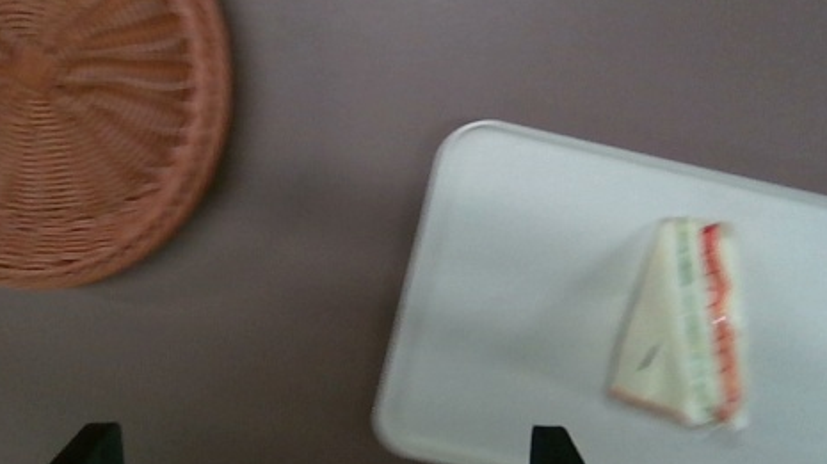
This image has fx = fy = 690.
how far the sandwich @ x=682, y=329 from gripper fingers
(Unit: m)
It measures 0.364 meters.
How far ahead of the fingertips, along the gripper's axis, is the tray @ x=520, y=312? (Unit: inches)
13.4 inches more.
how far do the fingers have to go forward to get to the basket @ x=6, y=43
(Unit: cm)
Approximately 33.9 centimeters.
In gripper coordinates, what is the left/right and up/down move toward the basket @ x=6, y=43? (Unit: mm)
To center the basket @ x=6, y=43 on the tool axis, the gripper moves 249 millimeters left and 115 millimeters up.
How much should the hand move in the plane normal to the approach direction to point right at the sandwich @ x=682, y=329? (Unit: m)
Move the gripper 0.213 meters right and 0.075 meters down.
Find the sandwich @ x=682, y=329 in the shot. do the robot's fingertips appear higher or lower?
In the shot, the robot's fingertips appear lower than the sandwich @ x=682, y=329.
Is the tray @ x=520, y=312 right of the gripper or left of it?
Right, that's it.
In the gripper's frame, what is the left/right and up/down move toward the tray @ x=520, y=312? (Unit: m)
The sideways and vertical offset from the gripper's axis to the tray @ x=520, y=312 is 0.116 meters right and 0.080 meters down.
